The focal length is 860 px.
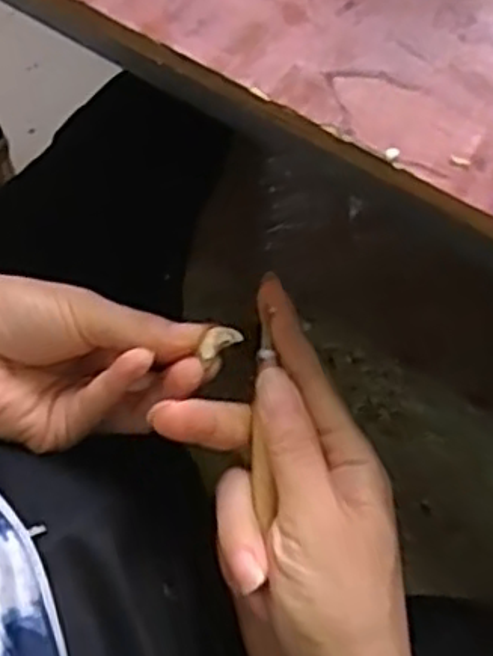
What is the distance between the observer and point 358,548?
1.147 feet

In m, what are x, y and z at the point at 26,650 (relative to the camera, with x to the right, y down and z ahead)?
(-0.077, 0.109, 0.326)

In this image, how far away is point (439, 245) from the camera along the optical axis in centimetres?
85.8

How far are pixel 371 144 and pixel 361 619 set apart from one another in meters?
0.173

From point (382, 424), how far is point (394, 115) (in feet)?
1.673

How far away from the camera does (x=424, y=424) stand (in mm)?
819

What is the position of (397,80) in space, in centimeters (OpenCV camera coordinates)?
(6.2, -10.0, 33.8)

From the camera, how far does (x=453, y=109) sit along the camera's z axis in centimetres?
33.5

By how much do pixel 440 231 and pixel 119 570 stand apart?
0.582 metres

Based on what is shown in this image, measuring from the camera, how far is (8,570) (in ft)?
1.101

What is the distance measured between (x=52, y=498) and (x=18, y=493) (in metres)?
0.014

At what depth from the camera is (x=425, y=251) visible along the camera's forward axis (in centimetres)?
86.2

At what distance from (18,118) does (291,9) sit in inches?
29.19

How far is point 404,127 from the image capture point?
1.081ft

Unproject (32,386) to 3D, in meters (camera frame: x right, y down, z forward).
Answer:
(-0.094, 0.024, 0.386)

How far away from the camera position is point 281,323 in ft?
1.264

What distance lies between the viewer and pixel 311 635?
335mm
